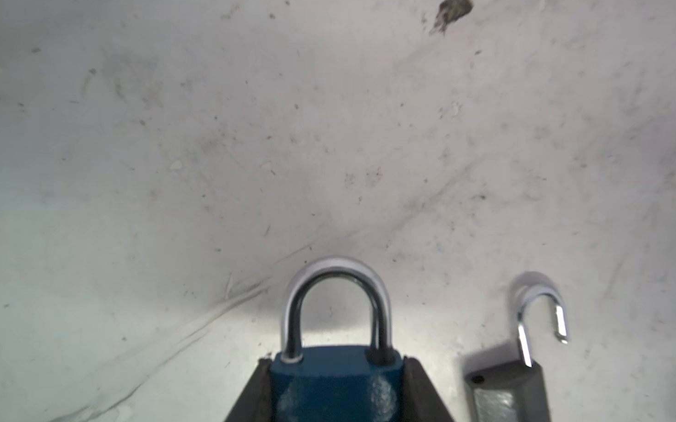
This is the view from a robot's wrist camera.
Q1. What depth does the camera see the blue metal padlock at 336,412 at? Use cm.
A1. around 7.7 cm

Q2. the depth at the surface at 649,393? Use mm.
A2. around 149 mm

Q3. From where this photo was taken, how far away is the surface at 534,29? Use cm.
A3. around 12.6 cm

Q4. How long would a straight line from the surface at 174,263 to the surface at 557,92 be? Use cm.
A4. around 17.1 cm

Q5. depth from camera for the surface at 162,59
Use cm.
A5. around 11.5 cm

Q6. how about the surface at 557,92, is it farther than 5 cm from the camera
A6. yes

